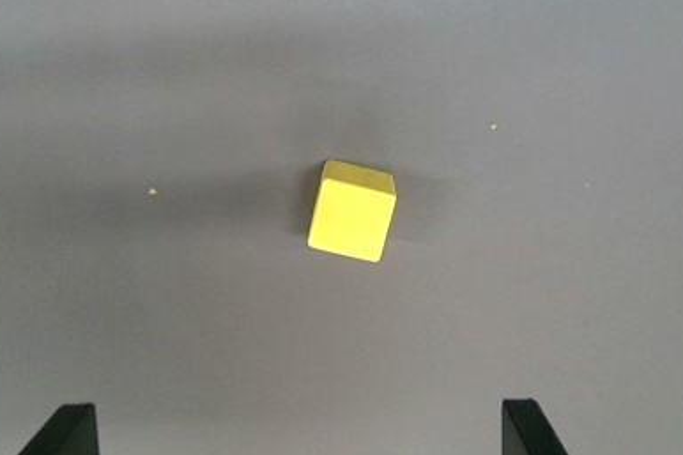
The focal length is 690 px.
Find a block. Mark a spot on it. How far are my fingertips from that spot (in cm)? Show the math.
Where the fingertips would meet: pixel (300, 413), depth ~ 16.4 cm
Block: pixel (354, 204), depth ~ 45.5 cm
Forward = object depth - fingertip depth = 45.5 - 16.4 = 29.1 cm
Right of the fingertips ~ 1.7 cm
Down from the fingertips ~ -3.3 cm
Distance = sqrt(forward**2 + right**2 + down**2) = sqrt(29.1**2 + 1.7**2 + (-3.3)**2) = 29.3 cm
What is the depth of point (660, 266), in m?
0.51
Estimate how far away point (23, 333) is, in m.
0.54
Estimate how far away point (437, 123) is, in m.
0.49
